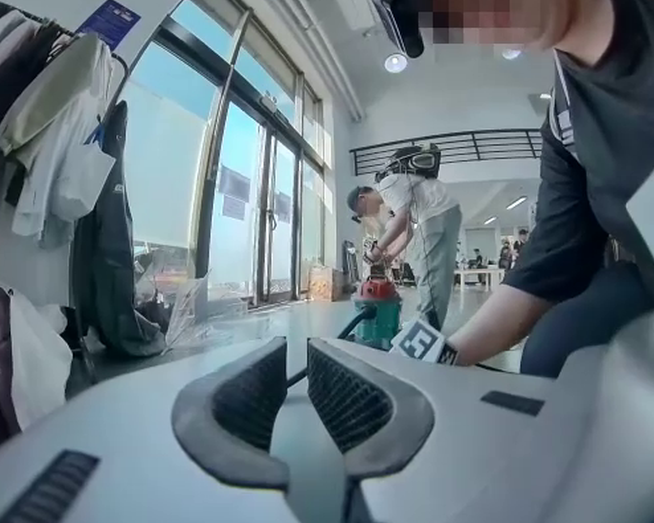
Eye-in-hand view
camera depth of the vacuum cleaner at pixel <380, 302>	1.13 m
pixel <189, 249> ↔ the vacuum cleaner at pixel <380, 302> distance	1.55 m
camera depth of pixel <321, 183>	3.81 m
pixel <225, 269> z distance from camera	1.80 m
